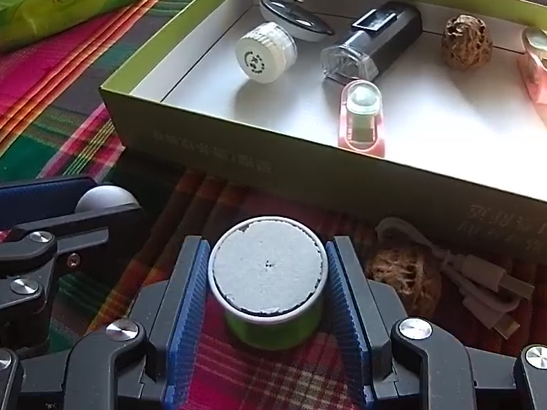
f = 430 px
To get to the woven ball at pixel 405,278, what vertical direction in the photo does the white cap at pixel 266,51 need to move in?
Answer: down
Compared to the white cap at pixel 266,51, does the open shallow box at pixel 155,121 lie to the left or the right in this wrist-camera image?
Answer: left
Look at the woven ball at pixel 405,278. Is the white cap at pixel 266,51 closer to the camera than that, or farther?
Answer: farther
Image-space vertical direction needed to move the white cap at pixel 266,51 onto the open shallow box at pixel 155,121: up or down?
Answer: down
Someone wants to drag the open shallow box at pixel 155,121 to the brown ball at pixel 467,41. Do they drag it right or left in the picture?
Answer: right
